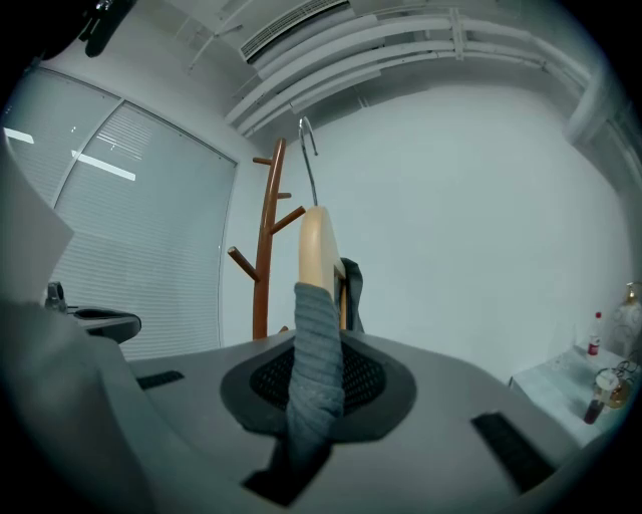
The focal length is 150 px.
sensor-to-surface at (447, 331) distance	44 cm
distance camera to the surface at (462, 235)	47 cm
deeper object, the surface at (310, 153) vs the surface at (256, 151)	The surface at (256, 151)
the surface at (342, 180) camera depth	80 cm
